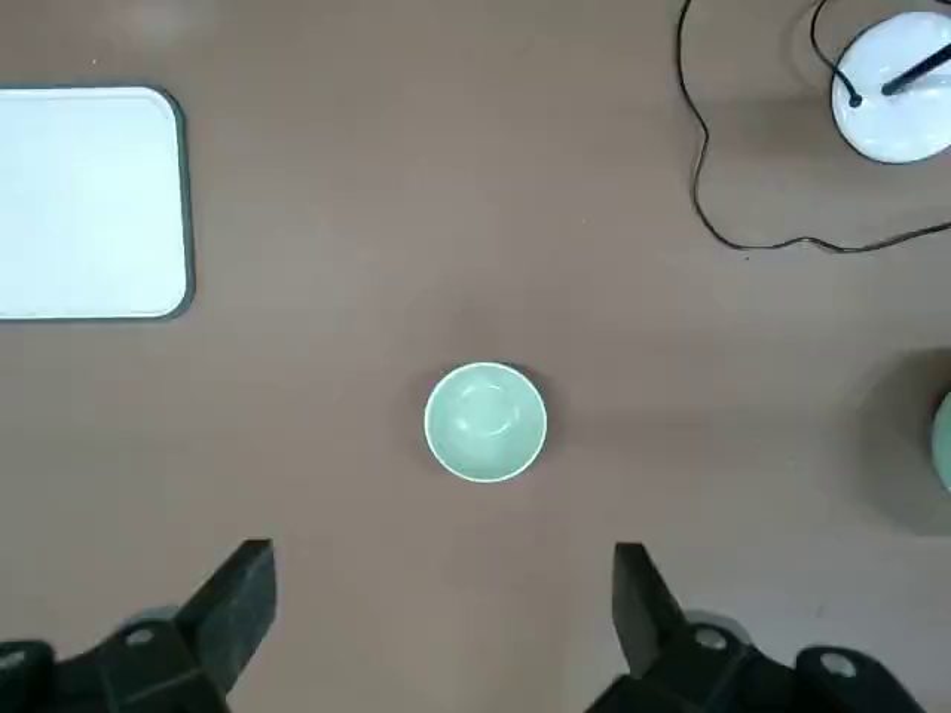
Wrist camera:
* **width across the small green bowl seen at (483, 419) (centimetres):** 12.4
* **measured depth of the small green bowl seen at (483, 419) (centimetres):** 61.2
